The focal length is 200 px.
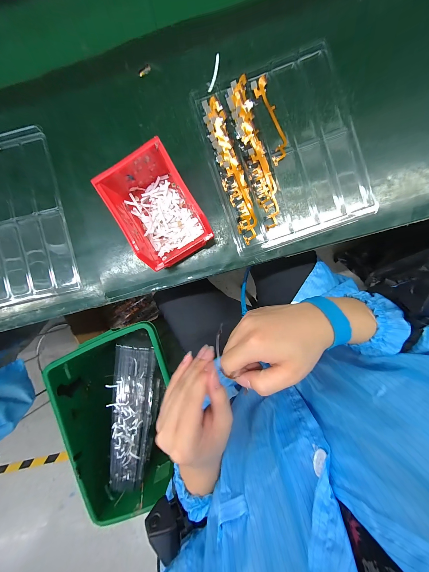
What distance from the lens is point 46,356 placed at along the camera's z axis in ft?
4.016

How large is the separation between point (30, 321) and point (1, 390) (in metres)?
0.580

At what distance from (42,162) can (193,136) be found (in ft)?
0.850

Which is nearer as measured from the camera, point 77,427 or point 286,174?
point 286,174

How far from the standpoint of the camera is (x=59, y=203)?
0.347 meters

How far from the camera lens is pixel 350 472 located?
16.2 centimetres

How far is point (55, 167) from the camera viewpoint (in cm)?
34.7

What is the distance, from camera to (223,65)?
322 millimetres

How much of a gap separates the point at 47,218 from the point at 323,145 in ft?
1.524

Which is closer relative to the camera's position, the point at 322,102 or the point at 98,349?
the point at 322,102

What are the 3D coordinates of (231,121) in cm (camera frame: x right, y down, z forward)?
(2.7, -25.8, 32.0)

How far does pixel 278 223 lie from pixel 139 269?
0.793 feet

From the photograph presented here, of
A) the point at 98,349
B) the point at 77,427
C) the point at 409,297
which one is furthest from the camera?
the point at 98,349

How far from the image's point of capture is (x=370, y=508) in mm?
138

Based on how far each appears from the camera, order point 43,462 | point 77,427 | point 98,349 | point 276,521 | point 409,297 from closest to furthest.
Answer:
point 276,521, point 409,297, point 77,427, point 98,349, point 43,462

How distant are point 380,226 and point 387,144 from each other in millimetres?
131

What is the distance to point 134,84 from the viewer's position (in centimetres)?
33.6

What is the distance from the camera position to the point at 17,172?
35.3 cm

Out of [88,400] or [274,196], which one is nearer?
[274,196]

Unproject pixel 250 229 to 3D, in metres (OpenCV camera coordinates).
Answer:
(0.058, -0.090, 0.327)

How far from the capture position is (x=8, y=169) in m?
0.354

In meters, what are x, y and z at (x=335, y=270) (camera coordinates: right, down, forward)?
(0.611, -0.081, 1.037)

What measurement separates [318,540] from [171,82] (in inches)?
22.01
